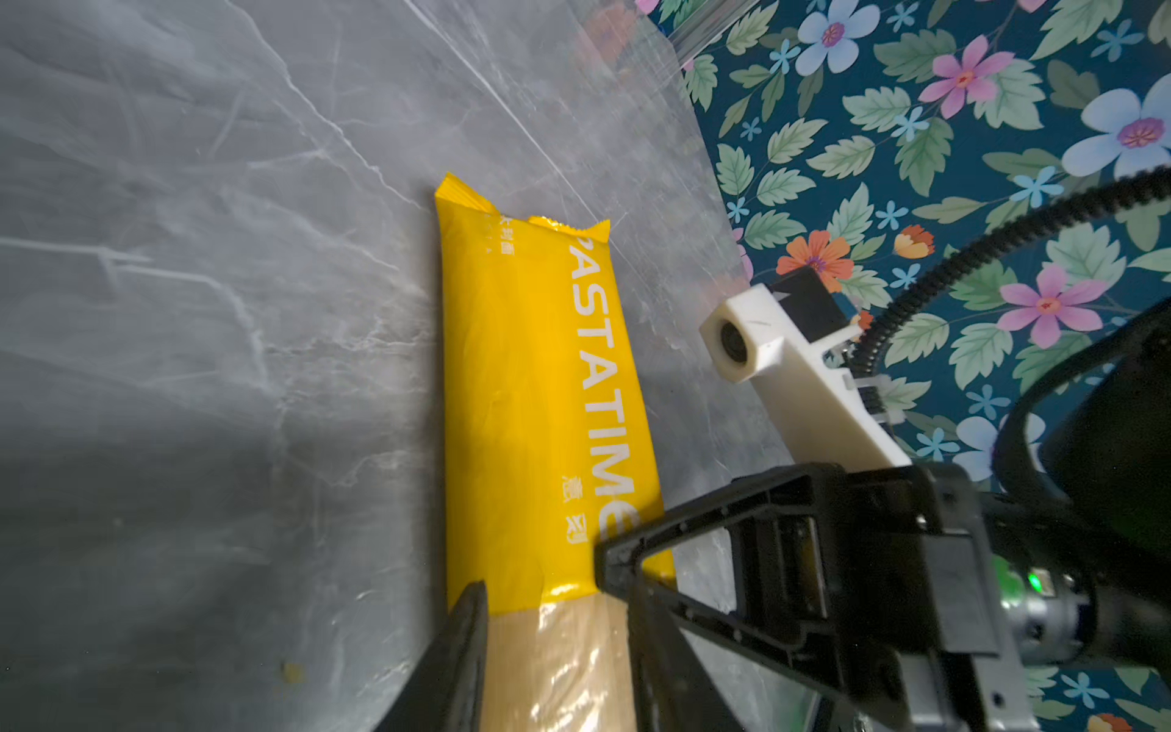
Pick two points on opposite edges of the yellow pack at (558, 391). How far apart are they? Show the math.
True size ≈ 8.0 cm
Edge pixels: (444, 394), (640, 389)
Size in pixels = √((640 − 444)² + (394 − 389)²) = 196 px
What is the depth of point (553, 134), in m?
0.286
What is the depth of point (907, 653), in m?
0.108
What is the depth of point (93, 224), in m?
0.108
